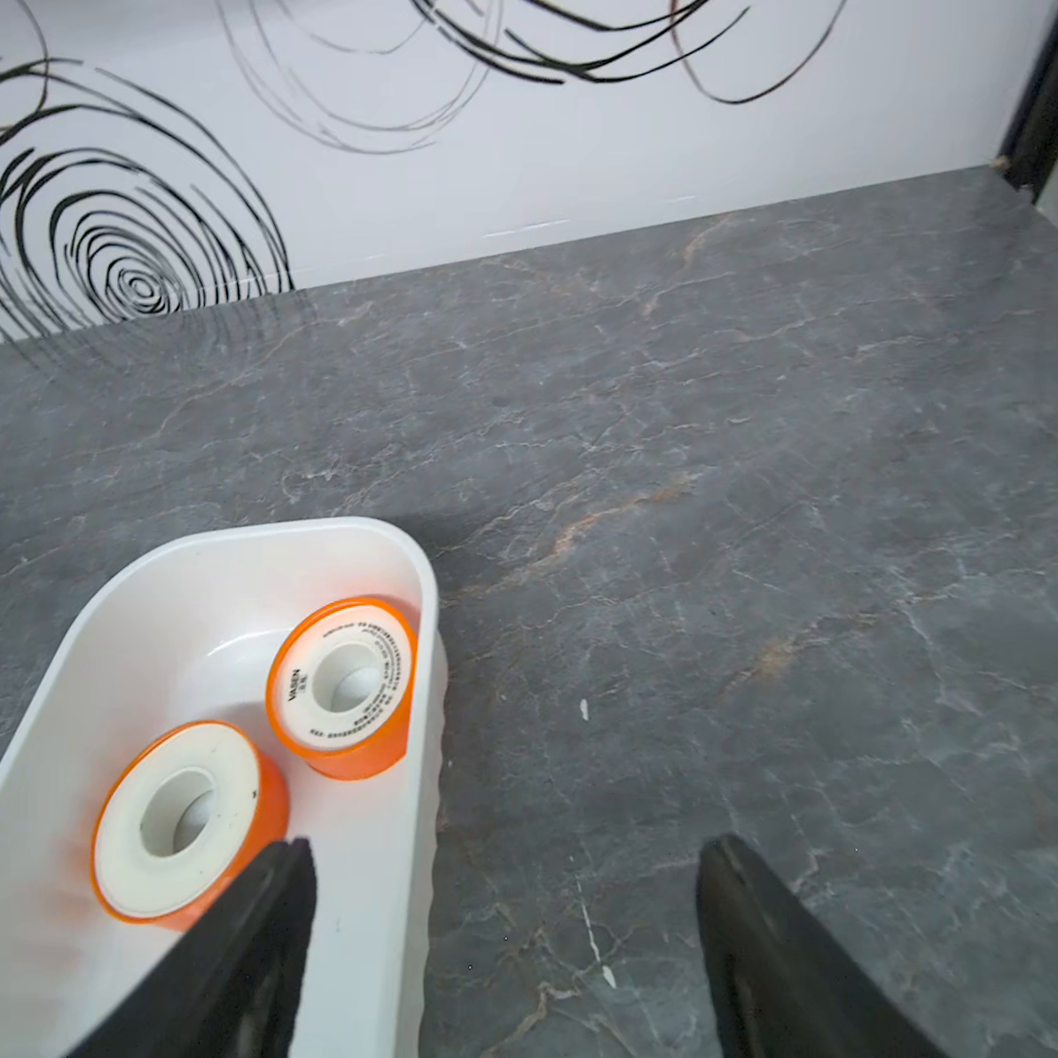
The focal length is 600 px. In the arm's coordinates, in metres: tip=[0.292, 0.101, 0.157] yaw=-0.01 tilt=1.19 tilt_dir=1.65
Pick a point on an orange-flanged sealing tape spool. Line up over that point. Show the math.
Orange-flanged sealing tape spool: at (340, 678)
Going straight down, the gripper lands at: (599, 981)
Error right in the image: about -0.105 m
Error up in the image: about 0.105 m
Image right, in the arm's axes = (cos(yaw), sin(yaw)) = (cos(-0.01), sin(-0.01)) = (1.000, -0.010)
Image up, in the arm's axes = (-sin(yaw), cos(yaw)) = (0.010, 1.000)
Move = error right * image right + error up * image up = -0.105 * (1.000, -0.010) + 0.105 * (0.010, 1.000) = (-0.104, 0.106) m
Target = tip + move = (0.292, 0.101) + (-0.104, 0.106) = (0.188, 0.207) m
Length of the move = sqrt((-0.104)^2 + 0.106^2) = 0.148 m
Lined up before the move (within 0.02 m)? 0.148 >= 0.02, so no
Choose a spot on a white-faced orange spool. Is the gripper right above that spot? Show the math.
White-faced orange spool: at (169, 856)
Going straight down, the gripper lands at: (599, 981)
Error right in the image: about -0.156 m
Error up in the image: about 0.035 m
Image right, in the arm's axes = (cos(yaw), sin(yaw)) = (cos(-0.01), sin(-0.01)) = (1.000, -0.010)
Image up, in the arm's axes = (-sin(yaw), cos(yaw)) = (0.010, 1.000)
Move = error right * image right + error up * image up = -0.156 * (1.000, -0.010) + 0.035 * (0.010, 1.000) = (-0.156, 0.037) m
Target = tip + move = (0.292, 0.101) + (-0.156, 0.037) = (0.136, 0.138) m
Length of the move = sqrt((-0.156)^2 + 0.037^2) = 0.160 m
Lined up (within 0.02 m)? 0.160 >= 0.02, so no
